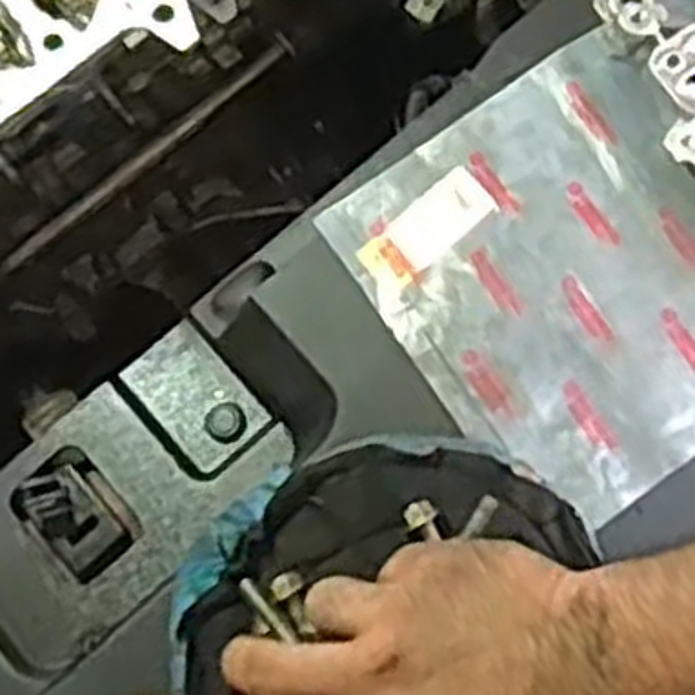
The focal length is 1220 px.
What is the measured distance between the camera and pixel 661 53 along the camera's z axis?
1.711 ft

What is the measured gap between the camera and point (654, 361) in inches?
21.21

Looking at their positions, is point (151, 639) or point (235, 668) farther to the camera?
point (151, 639)

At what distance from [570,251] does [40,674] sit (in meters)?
0.29

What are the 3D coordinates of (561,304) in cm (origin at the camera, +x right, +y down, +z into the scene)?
(9.5, -1.9, 53.8)

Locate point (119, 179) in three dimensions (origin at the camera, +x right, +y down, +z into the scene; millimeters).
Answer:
(-146, -109, 796)

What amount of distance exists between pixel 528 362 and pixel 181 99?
0.41 meters

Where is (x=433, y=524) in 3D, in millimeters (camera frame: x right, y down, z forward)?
(37, 74, 523)

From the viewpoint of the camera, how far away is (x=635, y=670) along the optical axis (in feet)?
1.38

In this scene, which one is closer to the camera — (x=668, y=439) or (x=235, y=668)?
(x=235, y=668)

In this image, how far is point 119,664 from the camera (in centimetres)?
54.2

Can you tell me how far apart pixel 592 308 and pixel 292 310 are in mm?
134

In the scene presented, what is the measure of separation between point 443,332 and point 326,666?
0.15 metres

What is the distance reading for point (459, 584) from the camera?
1.490ft

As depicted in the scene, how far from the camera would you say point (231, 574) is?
52.0 cm

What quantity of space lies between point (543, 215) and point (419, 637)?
0.20 metres

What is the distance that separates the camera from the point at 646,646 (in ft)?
1.37

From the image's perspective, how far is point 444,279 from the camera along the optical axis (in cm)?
54.6

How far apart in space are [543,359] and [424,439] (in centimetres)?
6.3

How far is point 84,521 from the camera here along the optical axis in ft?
1.89
